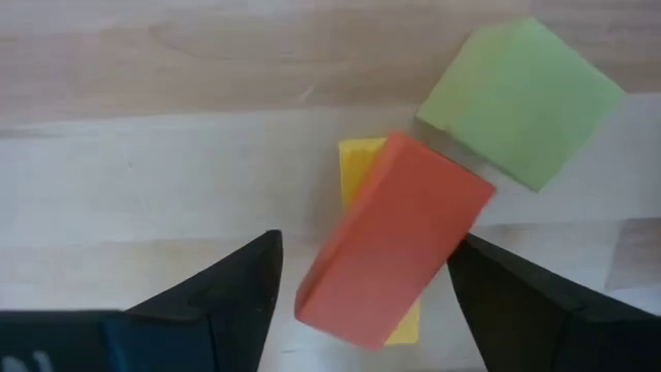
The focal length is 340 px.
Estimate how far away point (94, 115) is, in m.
0.110
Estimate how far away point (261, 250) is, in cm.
8.8
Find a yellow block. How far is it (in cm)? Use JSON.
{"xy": [358, 150], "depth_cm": 10.8}
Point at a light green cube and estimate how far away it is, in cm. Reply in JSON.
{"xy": [522, 99], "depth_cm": 8.5}
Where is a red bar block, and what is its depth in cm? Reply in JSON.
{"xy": [418, 203], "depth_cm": 8.9}
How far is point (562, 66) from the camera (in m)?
0.083
